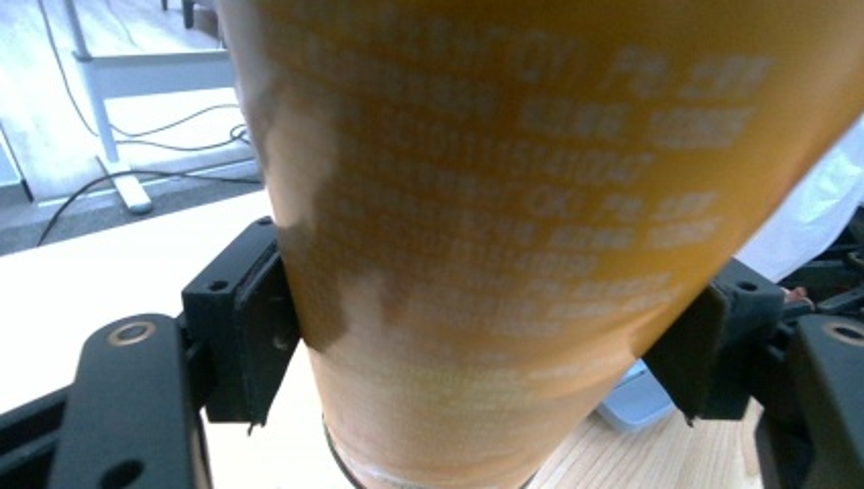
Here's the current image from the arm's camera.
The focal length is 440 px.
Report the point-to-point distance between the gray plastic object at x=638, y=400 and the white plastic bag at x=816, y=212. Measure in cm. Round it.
16
